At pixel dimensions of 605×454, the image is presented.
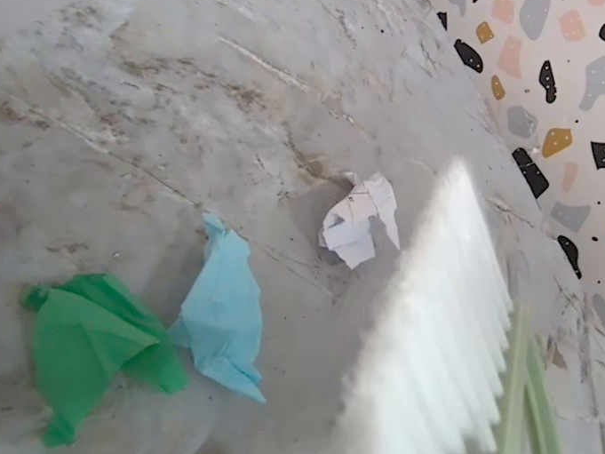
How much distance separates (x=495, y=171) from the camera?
0.546 m

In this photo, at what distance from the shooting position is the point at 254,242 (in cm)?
35.6

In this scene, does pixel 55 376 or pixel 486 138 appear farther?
pixel 486 138

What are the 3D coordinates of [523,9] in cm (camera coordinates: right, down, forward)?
(24.4, -22.5, 61.2)

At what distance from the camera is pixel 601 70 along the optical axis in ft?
1.858

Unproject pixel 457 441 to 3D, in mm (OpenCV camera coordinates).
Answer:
(24, 30, 90)

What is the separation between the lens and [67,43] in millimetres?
340

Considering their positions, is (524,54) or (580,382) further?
(524,54)

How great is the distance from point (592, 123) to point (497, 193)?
157 mm

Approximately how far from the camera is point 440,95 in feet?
1.785

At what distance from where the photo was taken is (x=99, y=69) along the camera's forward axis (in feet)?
1.133

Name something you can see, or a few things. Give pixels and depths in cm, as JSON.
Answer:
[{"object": "paper scraps", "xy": [223, 313], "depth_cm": 30.0}]

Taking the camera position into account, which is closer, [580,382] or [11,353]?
[11,353]

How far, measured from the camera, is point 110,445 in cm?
27.6

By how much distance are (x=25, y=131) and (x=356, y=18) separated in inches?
11.41

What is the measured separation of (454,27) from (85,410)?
563mm

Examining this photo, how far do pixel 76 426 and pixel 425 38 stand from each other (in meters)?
0.440

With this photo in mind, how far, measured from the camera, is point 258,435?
0.311 m
